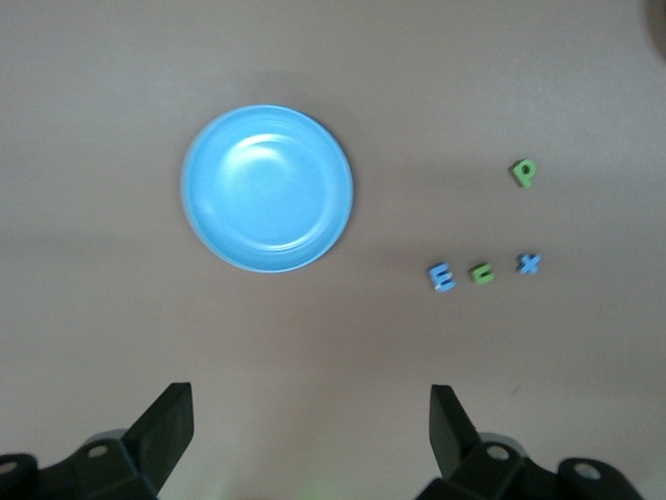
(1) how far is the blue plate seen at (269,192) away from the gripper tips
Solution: 0.371 meters
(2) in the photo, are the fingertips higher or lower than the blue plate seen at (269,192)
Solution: lower
